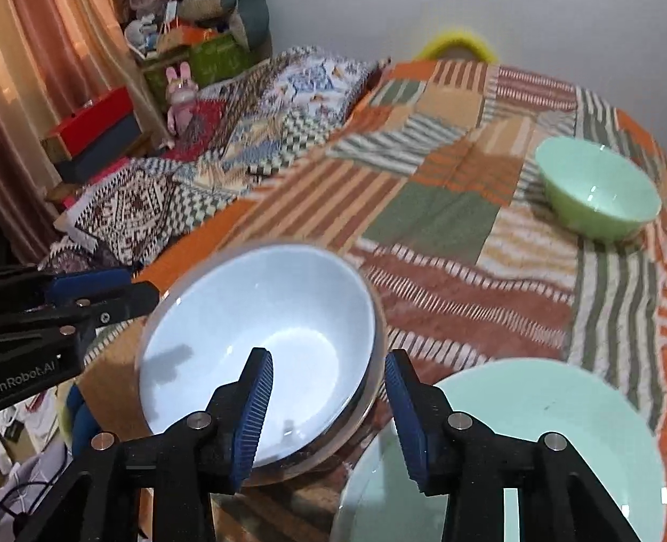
The point at column 275, row 471 has a depth from the camera of 4.7 inches.
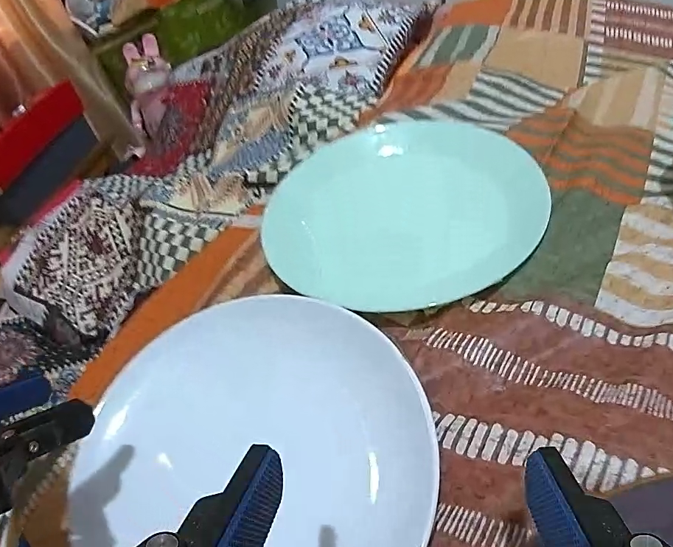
The point at column 379, row 505 has a depth from the camera of 6.1 inches.
